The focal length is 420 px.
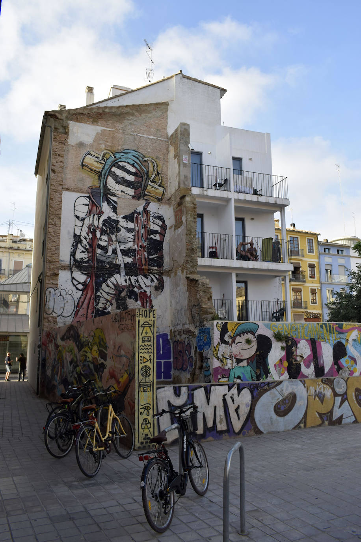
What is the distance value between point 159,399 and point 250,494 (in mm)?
3152

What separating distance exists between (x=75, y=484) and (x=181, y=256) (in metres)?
12.0

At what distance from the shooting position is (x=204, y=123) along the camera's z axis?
2222 cm

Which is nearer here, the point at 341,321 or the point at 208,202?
the point at 208,202

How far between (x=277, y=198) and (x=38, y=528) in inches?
782

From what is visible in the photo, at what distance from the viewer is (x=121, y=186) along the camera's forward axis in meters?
18.3

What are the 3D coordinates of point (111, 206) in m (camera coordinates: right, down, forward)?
(-2.93, -2.73, 17.92)

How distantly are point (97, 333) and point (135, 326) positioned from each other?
9.92 feet

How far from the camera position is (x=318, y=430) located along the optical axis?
9891 millimetres

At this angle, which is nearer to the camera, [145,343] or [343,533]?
[343,533]

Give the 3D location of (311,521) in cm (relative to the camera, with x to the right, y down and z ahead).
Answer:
(149, 283, 476)

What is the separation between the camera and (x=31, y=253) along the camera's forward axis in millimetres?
47562

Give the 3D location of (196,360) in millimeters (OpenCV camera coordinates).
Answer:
(574, 3130, 14734)

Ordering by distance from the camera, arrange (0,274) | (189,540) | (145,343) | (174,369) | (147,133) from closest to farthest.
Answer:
1. (189,540)
2. (145,343)
3. (174,369)
4. (147,133)
5. (0,274)

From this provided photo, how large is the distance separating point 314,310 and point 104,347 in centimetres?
3632

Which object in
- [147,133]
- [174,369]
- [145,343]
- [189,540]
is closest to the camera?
[189,540]

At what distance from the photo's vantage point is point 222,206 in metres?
21.8

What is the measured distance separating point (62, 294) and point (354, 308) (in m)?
18.3

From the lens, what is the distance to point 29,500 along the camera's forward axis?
5383 mm

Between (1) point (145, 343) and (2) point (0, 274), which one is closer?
(1) point (145, 343)

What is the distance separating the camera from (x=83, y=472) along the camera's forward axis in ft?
20.2

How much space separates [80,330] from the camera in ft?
40.9

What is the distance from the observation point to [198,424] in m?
8.62
